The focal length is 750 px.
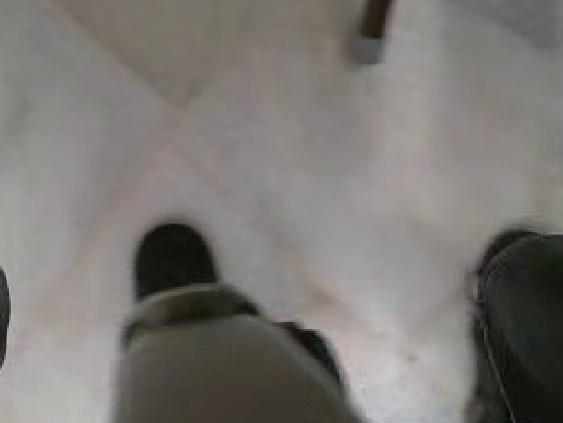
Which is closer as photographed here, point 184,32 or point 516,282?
point 516,282

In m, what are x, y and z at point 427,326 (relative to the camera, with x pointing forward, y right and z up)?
(0.620, 0.116, -0.093)

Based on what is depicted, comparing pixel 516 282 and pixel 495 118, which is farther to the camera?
pixel 495 118

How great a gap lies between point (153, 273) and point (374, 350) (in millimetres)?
190

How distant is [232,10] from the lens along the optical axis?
0.59 metres

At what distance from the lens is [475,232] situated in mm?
623

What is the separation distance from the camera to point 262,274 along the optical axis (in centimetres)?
59.8

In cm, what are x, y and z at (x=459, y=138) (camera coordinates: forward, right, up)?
(61.8, 13.9, 5.7)

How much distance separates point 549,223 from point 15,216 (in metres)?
0.43

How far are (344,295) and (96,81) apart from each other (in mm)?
259

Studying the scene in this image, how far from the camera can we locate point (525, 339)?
0.09m

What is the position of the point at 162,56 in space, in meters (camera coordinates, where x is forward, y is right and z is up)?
(0.583, -0.094, 0.121)

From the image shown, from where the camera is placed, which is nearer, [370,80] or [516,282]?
[516,282]

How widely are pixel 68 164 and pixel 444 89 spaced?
302 mm

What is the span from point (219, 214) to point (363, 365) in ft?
0.55

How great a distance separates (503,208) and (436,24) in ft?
0.51

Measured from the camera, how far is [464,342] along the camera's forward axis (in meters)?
0.62

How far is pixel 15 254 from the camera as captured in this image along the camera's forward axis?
22.49 inches

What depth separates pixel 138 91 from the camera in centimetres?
58.0

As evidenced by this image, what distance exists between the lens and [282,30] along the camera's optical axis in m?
0.59

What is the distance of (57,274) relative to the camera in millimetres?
576
